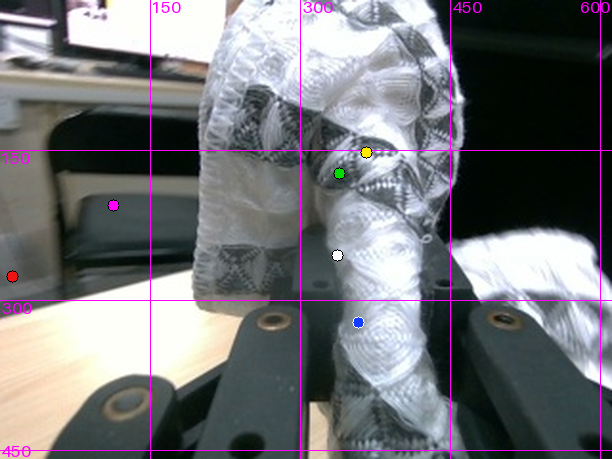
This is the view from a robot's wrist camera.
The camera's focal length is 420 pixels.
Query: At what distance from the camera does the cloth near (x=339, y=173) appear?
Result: Around 0.086 m
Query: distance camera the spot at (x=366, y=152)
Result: Around 0.085 m
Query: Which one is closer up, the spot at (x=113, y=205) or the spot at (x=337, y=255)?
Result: The spot at (x=337, y=255)
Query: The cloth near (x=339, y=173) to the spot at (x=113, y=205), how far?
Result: Around 1.295 m
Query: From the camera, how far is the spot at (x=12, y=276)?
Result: Around 1.363 m
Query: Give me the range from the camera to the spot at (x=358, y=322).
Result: Around 0.078 m
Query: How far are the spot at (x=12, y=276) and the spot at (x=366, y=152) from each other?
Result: Around 1.603 m
